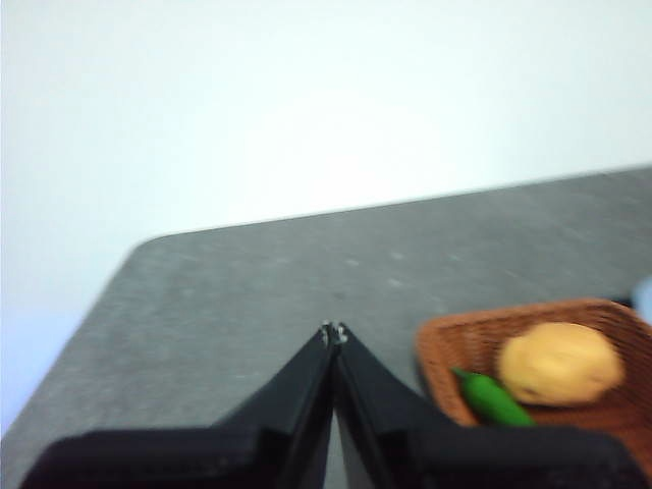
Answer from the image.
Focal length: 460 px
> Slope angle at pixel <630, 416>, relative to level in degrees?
4 degrees.
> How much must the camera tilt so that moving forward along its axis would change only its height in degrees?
63 degrees.
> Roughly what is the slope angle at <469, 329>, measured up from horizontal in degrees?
75 degrees.
